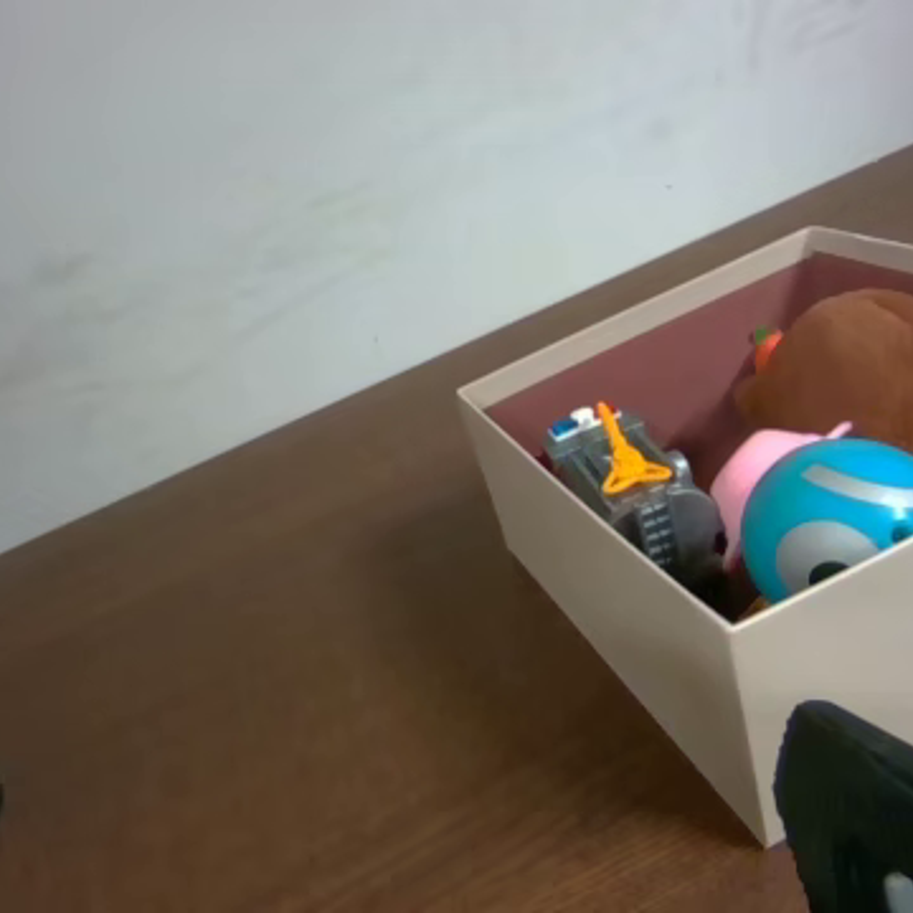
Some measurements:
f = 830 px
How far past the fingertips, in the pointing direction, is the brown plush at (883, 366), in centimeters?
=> Counting only the direction the gripper points, the brown plush at (883, 366) is ahead of the jaw tips by 21.7 cm.
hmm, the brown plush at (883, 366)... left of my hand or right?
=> For alignment with the brown plush at (883, 366), the direction of travel is right.
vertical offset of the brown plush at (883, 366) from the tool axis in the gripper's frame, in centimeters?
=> The TCP, moving up or down in the gripper's frame to center on the brown plush at (883, 366), needs to go 3.0 cm down.
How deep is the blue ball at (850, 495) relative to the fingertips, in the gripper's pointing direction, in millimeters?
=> In the gripper's forward direction, the gap from the tips to the blue ball at (850, 495) measures 142 mm.
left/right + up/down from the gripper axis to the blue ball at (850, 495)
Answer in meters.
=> The alignment correction needed for the blue ball at (850, 495) in the tool frame is 0.135 m to the right and 0.044 m down.
